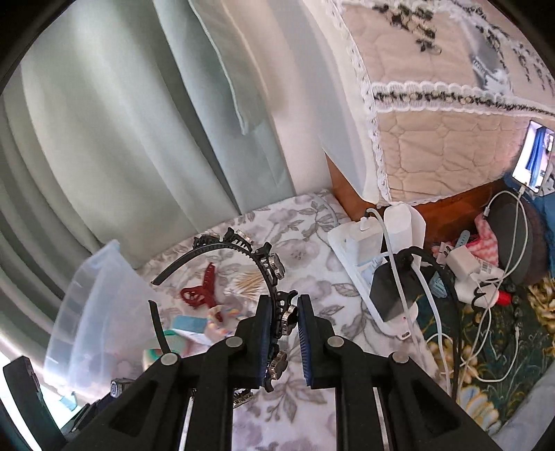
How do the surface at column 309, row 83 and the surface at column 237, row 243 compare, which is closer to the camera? That would be the surface at column 237, row 243.
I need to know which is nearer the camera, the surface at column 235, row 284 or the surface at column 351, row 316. That's the surface at column 351, row 316.
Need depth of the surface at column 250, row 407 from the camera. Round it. It's 21 centimetres away.
